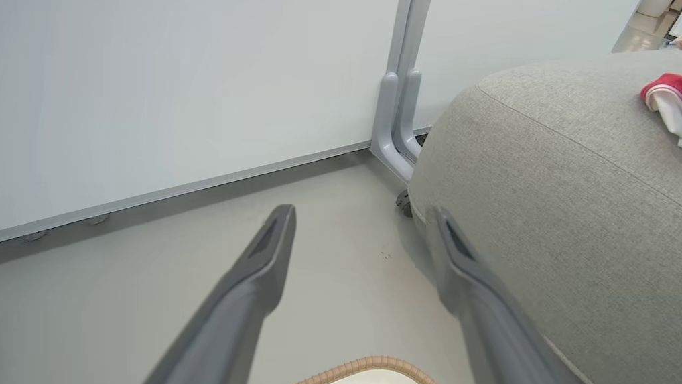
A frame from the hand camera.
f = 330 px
<question>Could you figure out which of the grey post located at (400,102) and the seat located at (592,202) is farther away?
a. the grey post
b. the seat</question>
<answer>a.</answer>
<question>Could you figure out which of the spot at pixel (299,133) and the spot at pixel (34,132) is farther away?
a. the spot at pixel (299,133)
b. the spot at pixel (34,132)</question>
<answer>a.</answer>
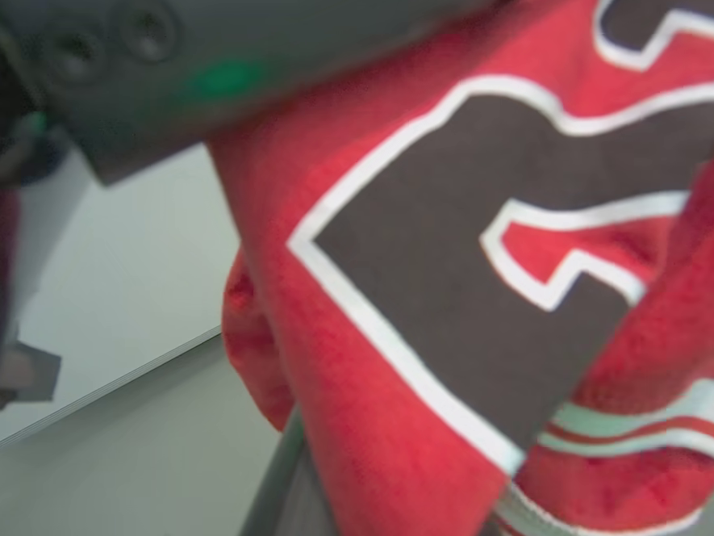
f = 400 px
<question>Could you figure out which of the spot at pixel (20,466) and the spot at pixel (712,249) is farther away?
a. the spot at pixel (712,249)
b. the spot at pixel (20,466)</question>
<answer>b.</answer>
<question>Could you figure out which of the spot at pixel (226,527) and the spot at pixel (178,237) is farther away?
a. the spot at pixel (226,527)
b. the spot at pixel (178,237)</question>
<answer>b.</answer>
